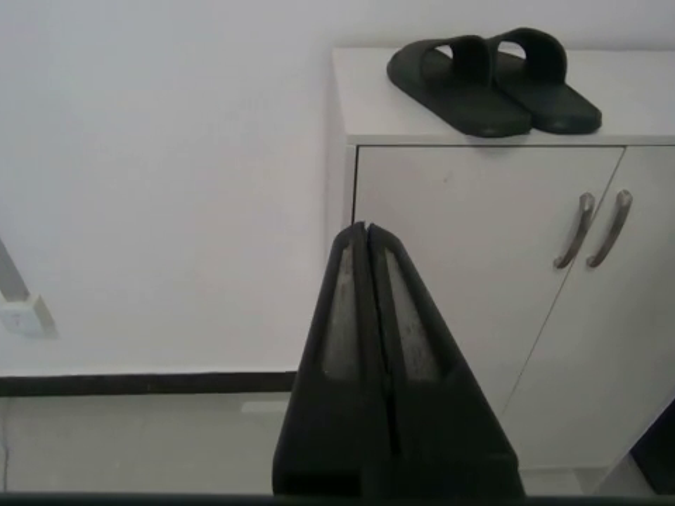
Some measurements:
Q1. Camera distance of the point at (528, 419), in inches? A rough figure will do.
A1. The distance between the lens and the point at (528, 419) is 25 inches.

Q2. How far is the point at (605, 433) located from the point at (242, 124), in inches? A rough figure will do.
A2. The estimated distance from the point at (242, 124) to the point at (605, 433) is 27 inches.

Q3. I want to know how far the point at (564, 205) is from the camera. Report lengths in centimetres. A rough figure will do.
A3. The point at (564, 205) appears at a camera distance of 40 centimetres.

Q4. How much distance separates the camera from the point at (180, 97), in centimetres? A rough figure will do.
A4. From the lens, the point at (180, 97) is about 56 centimetres away.

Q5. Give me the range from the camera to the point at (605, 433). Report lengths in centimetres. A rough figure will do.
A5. Looking through the camera, the point at (605, 433) is about 67 centimetres away.

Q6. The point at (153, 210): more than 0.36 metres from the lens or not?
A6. Yes

